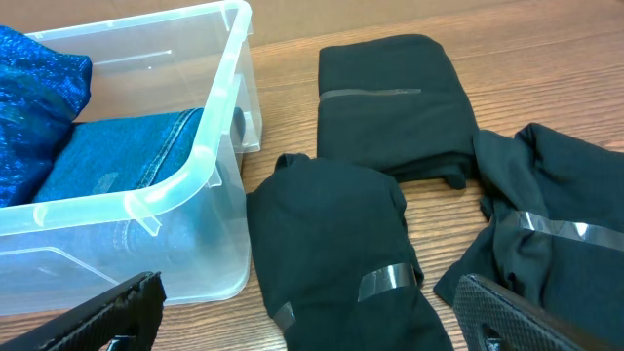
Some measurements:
Q1. What lateral correction lines the TCP up with the black garment @ 328,229? Tell me briefly.
A1. 1.2 cm to the right, approximately.

Q2. How far should I advance the hand so its fingertips are level with the black garment @ 328,229? Tell me briefly.
A2. 10.6 cm or so.

Q3. How distant is the container @ 170,55 from the gripper fingertips? Tell me briefly.
A3. My estimate: 34.5 cm.

Q4. What tool-frame translation puts the tip on the glittery cloth @ 44,74? Tell me briefly.
A4. Roughly 25.6 cm to the left, 3.3 cm up and 24.0 cm forward.

